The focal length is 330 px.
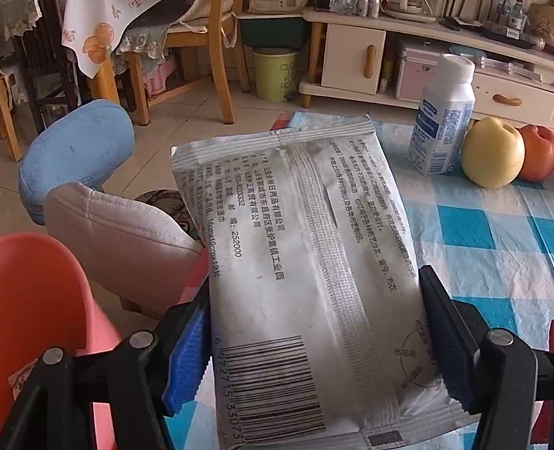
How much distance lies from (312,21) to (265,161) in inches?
50.47

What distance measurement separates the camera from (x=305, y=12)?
1.122 metres

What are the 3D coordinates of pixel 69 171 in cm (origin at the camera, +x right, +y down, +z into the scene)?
(-32.7, -7.1, 44.0)

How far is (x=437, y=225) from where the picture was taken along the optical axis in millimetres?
288

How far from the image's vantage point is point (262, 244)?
0.107 meters

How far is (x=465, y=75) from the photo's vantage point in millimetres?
260

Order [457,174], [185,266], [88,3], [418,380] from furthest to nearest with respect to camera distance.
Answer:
[88,3] → [457,174] → [185,266] → [418,380]

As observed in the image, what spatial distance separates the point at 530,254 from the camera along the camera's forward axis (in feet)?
0.822

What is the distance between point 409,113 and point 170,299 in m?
1.342

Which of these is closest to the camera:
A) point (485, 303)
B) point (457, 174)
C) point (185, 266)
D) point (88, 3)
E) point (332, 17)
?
point (485, 303)

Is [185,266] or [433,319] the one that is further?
[185,266]

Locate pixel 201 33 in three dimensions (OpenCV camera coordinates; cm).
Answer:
(-30.7, -70.1, 107.2)

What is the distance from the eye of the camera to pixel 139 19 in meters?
1.077

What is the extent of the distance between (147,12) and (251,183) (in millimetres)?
1376

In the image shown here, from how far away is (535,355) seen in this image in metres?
0.057

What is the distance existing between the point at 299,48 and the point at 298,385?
1.464 meters

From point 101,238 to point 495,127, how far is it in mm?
425

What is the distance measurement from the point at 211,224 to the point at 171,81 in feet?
5.904

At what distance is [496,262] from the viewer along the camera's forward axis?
250 mm

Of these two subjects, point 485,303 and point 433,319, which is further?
point 485,303

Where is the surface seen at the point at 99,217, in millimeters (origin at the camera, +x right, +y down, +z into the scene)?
(-178, -3, 298)

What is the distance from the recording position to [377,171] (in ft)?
0.417

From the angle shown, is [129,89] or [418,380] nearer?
[418,380]
